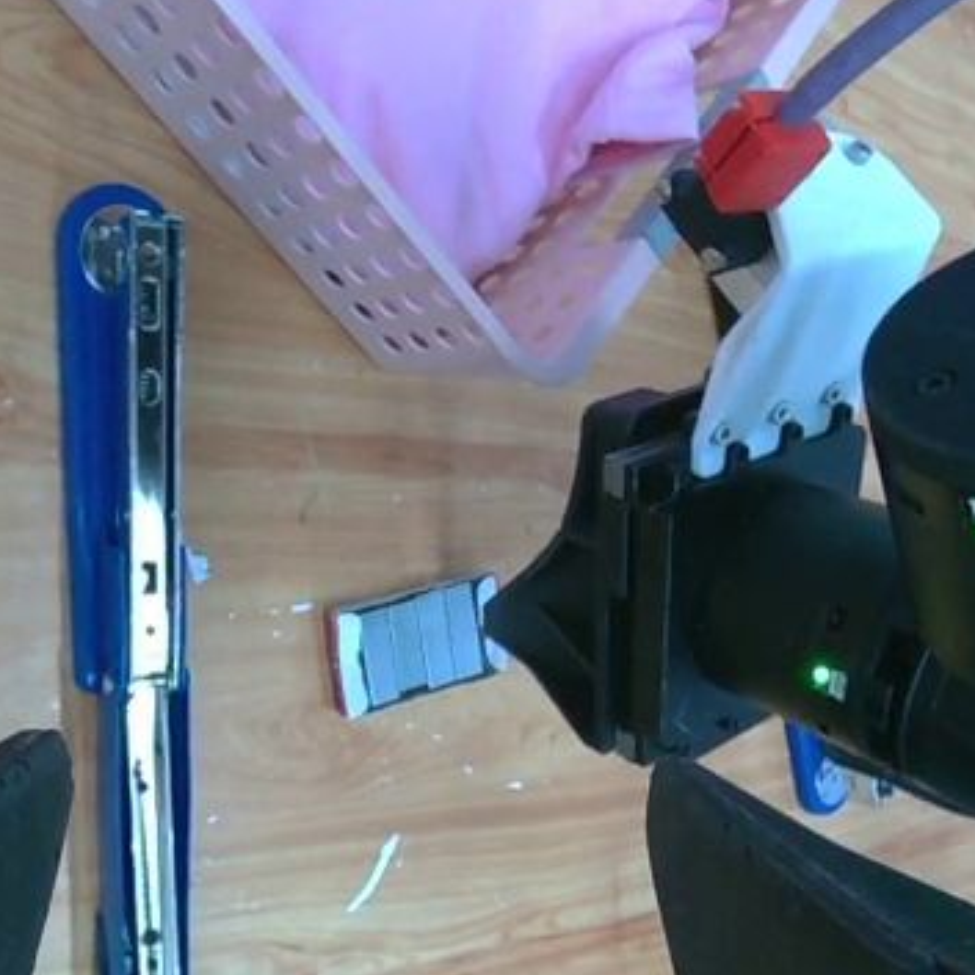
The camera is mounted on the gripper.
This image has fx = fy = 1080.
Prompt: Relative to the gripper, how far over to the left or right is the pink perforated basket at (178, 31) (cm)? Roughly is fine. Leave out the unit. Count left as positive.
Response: 5

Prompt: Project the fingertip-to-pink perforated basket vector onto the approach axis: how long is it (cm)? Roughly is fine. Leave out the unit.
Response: 22

